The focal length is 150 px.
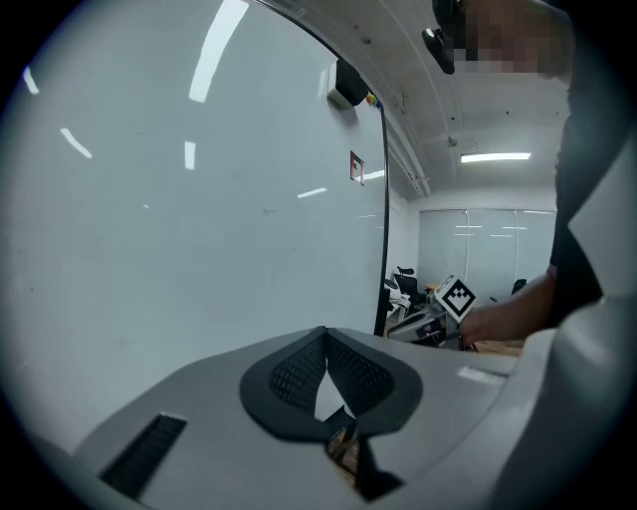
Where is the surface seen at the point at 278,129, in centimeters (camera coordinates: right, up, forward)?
(-4.9, 14.3, 14.0)

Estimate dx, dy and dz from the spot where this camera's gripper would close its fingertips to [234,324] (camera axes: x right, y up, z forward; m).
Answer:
(-0.091, -0.014, 0.015)

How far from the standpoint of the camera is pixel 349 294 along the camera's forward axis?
0.26 meters

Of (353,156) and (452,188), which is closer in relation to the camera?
(353,156)

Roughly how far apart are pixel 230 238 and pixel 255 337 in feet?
0.34

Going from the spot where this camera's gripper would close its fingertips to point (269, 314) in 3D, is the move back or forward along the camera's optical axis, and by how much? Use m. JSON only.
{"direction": "forward", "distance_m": 0.042}

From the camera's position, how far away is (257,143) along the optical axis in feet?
0.42

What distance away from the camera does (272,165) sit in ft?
0.47

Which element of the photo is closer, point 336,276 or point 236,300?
point 236,300

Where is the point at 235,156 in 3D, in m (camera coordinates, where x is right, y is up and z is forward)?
(-0.079, 0.091, 0.115)

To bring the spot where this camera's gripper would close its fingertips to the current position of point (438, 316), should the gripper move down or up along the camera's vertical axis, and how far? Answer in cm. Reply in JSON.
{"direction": "down", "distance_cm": 6.5}

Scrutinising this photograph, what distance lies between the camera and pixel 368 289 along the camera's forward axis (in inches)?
12.32

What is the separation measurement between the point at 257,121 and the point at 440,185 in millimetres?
4099

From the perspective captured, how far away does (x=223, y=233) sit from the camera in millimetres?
117

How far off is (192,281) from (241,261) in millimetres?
46

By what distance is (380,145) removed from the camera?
0.33 meters

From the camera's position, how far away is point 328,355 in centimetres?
9.4

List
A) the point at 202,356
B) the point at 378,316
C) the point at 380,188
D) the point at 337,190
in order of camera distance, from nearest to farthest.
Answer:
the point at 202,356, the point at 337,190, the point at 380,188, the point at 378,316

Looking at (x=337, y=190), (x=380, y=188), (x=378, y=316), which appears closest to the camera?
(x=337, y=190)

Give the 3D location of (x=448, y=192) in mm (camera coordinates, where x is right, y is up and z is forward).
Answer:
(2852, 1375, 2621)

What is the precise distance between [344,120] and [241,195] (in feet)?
0.82

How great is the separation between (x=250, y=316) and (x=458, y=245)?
3.81m

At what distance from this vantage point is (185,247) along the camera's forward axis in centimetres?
9.5

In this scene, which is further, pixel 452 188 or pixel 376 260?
pixel 452 188

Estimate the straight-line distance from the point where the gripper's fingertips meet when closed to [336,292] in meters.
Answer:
0.13

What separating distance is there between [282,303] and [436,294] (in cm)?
30.3

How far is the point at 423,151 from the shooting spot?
2.16 meters
